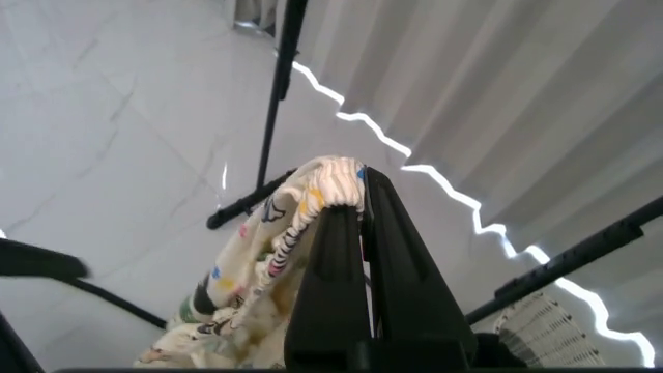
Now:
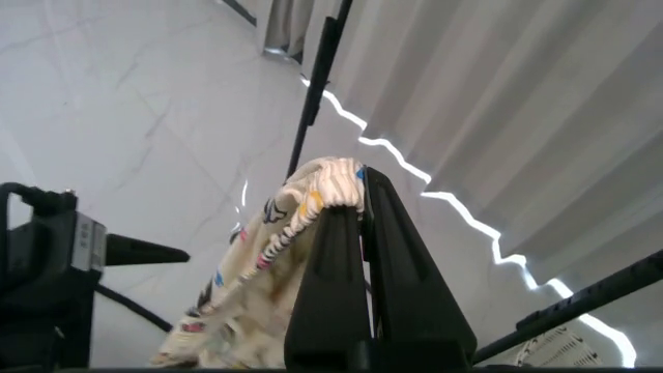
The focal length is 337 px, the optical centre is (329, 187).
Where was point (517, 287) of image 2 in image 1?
[497, 256]
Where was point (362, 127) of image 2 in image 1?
[339, 102]
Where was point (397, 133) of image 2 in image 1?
[375, 106]
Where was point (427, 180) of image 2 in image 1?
[407, 154]
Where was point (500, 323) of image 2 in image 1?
[480, 292]
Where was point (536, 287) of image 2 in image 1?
[514, 255]
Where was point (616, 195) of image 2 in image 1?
[592, 160]
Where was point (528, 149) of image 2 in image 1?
[507, 118]
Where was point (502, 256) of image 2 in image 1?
[483, 226]
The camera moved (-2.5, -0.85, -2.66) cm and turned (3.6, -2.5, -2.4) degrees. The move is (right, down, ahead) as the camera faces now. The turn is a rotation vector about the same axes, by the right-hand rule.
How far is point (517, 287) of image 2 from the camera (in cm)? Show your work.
Same point in image 1: (497, 256)
Lens distortion: small
Without the rotation = (497, 256) rotated by (-3.6, 2.5, 2.4) degrees = (515, 288)
Shift in x = 515 - 517 = -2 px, too small to triangulate
Depth ~ 131.7 cm
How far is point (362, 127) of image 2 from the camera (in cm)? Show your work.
Same point in image 1: (339, 102)
Lens distortion: small
Without the rotation = (339, 102) rotated by (-3.6, 2.5, 2.4) degrees = (357, 125)
Shift in x = 357 - 362 = -5 px, too small to triangulate
Depth ~ 166.9 cm
